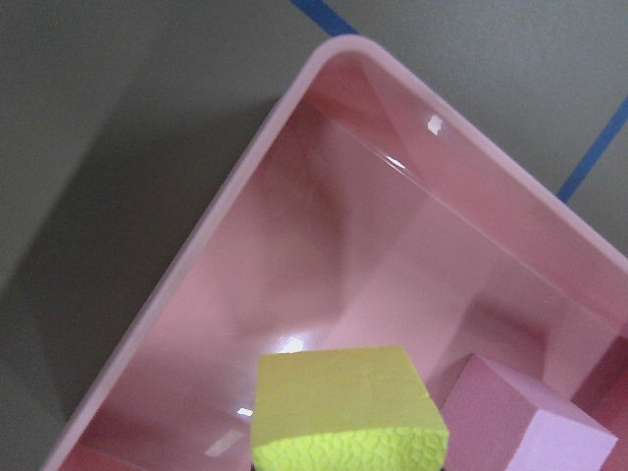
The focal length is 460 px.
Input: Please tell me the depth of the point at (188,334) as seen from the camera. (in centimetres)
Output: 24.5
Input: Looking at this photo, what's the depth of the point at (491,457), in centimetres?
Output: 24.1
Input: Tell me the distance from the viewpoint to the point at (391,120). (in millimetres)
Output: 175
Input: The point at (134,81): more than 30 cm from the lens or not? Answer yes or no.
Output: No
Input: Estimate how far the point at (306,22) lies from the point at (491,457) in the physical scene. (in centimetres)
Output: 24.3
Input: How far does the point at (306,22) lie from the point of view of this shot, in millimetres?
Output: 221
